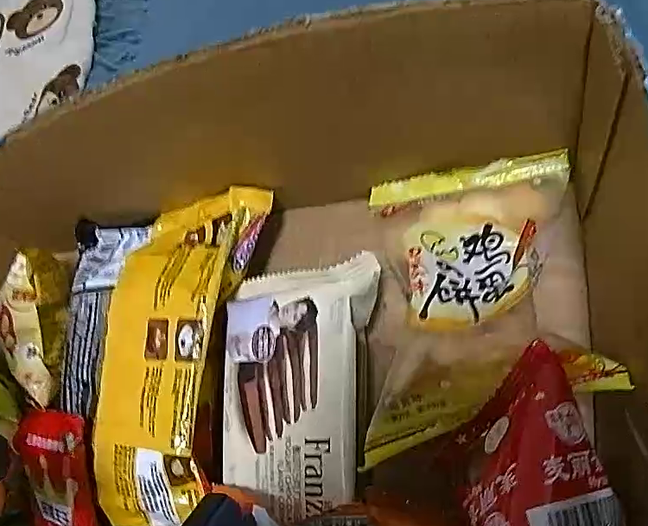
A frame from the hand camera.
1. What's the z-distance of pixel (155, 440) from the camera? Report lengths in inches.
7.8 in
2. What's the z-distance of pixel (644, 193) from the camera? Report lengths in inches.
4.7 in
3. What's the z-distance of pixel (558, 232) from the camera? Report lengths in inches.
7.9 in
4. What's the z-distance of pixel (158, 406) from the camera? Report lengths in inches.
8.0 in
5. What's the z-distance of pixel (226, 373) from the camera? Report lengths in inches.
8.2 in
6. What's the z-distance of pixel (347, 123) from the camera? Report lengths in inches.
7.8 in
